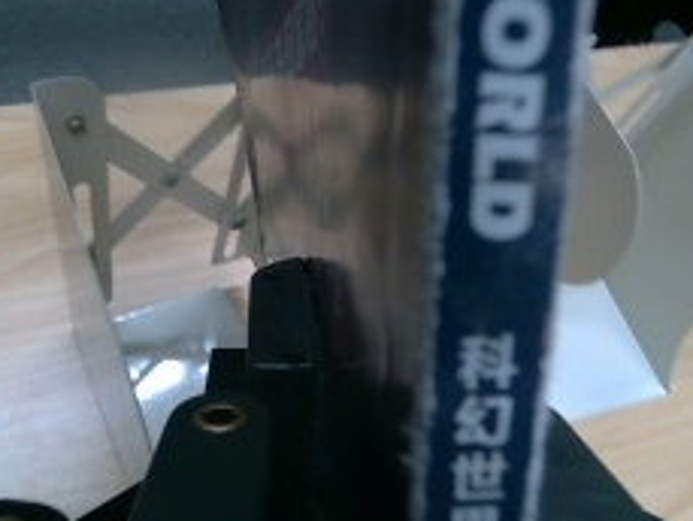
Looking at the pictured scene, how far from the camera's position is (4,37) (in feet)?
4.068

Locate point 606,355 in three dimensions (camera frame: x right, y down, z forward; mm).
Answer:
(157, 59, 421)

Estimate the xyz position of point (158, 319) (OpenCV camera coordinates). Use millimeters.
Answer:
(-101, 32, 343)

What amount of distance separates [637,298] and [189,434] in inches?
16.11

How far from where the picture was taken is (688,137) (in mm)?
386

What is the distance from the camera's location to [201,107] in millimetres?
431

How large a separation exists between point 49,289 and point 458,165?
0.340 metres

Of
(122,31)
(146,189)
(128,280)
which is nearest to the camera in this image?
(146,189)

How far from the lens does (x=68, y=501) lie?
286mm

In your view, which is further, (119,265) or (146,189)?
(119,265)

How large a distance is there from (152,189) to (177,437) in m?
0.217

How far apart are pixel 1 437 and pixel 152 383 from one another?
76 millimetres

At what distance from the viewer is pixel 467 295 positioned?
42 millimetres

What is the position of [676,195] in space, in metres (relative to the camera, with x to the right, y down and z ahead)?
(0.183, -0.036, 0.395)

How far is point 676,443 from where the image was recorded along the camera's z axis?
1.319 ft

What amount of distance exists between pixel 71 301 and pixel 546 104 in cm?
30.8

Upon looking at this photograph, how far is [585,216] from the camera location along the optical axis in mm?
311

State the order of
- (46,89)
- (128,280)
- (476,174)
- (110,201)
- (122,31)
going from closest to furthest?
(476,174) < (46,89) < (110,201) < (128,280) < (122,31)

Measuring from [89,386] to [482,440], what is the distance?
0.309 m

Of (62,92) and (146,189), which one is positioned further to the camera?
(146,189)

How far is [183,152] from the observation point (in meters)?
0.263

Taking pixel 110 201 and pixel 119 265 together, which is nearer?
pixel 110 201

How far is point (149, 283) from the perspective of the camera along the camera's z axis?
13.94 inches
